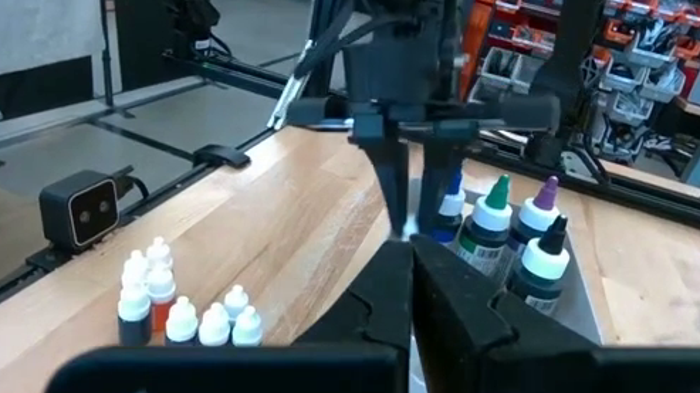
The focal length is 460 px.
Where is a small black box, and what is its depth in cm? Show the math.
Location: (80, 207)
Edges: (75, 173), (83, 249)
Apparent size = sqrt((83 - 75)**2 + (249 - 173)**2) = 76 px
Actual size ~ 5.8 cm
Depth = focal length * actual size / apparent size = 460 * 5.8 / 76 = 35.1 cm
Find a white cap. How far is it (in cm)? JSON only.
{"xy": [246, 331], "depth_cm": 27.1}
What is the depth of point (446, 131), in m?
0.296
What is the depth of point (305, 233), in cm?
43.4
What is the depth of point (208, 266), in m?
0.367
